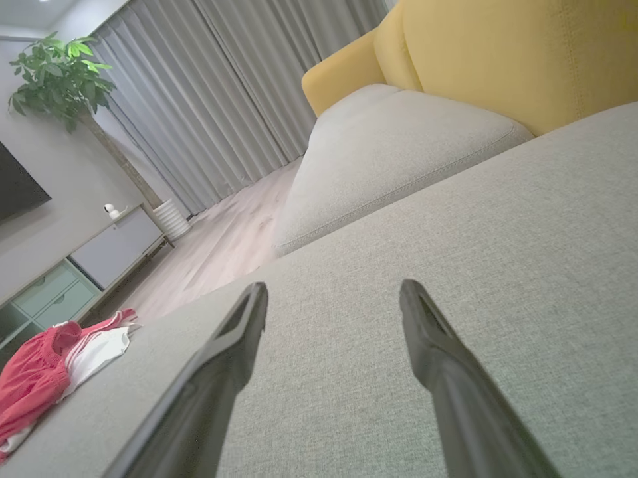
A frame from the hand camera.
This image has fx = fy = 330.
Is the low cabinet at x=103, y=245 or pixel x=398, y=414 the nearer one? Pixel x=398, y=414
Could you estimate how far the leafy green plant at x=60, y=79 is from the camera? Around 2.73 m
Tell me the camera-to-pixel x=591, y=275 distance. Around 0.20 m
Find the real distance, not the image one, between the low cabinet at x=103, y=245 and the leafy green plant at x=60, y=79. Around 1.47 m
